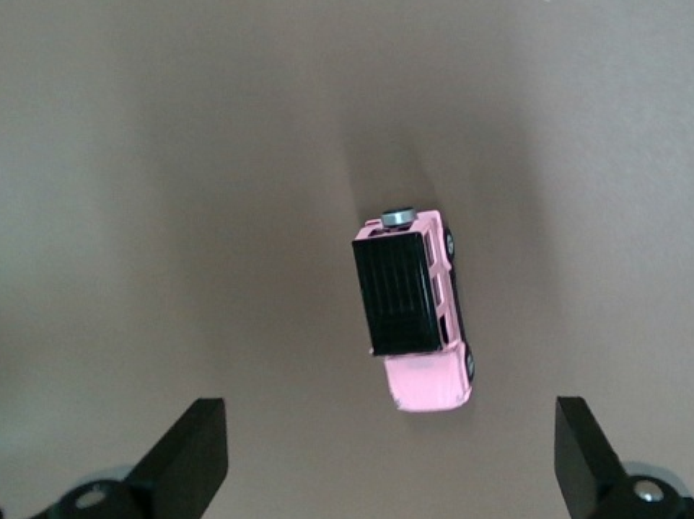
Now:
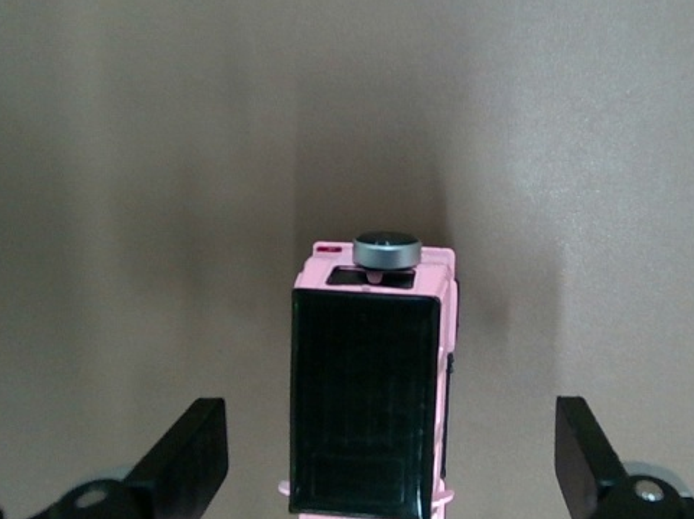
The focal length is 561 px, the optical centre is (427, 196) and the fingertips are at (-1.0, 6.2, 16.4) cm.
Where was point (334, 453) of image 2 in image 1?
[387, 319]
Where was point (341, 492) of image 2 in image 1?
[397, 339]
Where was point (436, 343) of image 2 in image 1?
[425, 255]
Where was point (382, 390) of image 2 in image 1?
[402, 283]
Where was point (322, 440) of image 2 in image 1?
[380, 314]
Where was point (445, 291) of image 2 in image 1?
[428, 230]
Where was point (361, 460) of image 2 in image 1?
[401, 321]
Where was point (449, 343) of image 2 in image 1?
[442, 259]
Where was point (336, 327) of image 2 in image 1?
[374, 256]
